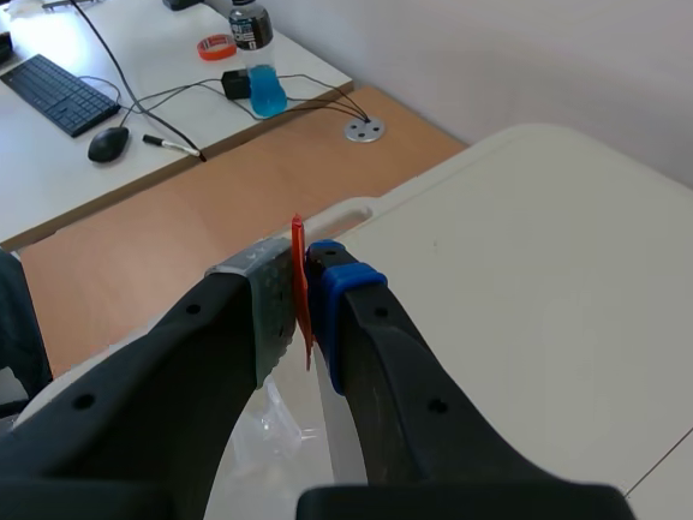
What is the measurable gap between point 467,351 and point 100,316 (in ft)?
1.763

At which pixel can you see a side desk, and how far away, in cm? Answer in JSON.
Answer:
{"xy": [46, 177], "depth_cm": 84.1}

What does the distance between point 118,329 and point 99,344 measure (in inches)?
1.15

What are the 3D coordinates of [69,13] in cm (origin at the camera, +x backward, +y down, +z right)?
(-133.0, -71.7, -80.8)

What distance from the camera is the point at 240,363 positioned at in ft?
0.326

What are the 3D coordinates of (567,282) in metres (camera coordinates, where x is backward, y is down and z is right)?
(-0.341, 0.017, 0.161)

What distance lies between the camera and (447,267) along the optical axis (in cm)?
36.2

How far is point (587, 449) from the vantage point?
0.269 meters

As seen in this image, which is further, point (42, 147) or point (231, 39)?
point (231, 39)

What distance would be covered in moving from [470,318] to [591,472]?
0.378 ft

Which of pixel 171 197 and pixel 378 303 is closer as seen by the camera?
pixel 378 303

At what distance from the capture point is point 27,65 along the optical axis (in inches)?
43.70

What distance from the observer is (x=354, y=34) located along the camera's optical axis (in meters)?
0.889

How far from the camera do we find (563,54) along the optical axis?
0.555 m

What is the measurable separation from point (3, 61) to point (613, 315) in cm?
144.3

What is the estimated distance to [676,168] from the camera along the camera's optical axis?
1.696 ft

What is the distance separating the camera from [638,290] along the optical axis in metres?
0.331

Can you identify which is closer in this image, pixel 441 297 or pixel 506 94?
pixel 441 297
